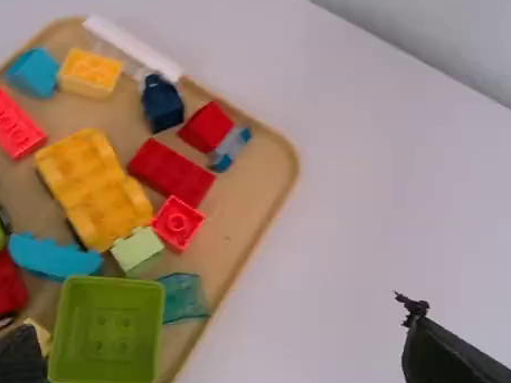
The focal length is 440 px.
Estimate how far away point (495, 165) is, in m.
0.427
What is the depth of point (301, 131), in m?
0.409
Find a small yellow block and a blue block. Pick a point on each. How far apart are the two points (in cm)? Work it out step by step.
Small yellow block: at (88, 74), depth ≈ 37.2 cm
Blue block: at (34, 72), depth ≈ 36.1 cm
Offset across the image ≈ 4.2 cm
Depth offset = 37.2 - 36.1 = 1.1 cm
Distance = √(offset across the image² + depth offset²) = √(4.2² + 1.1²) = 4.3 cm
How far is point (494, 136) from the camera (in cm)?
44.2
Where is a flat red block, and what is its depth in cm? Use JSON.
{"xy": [172, 170], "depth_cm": 34.8}
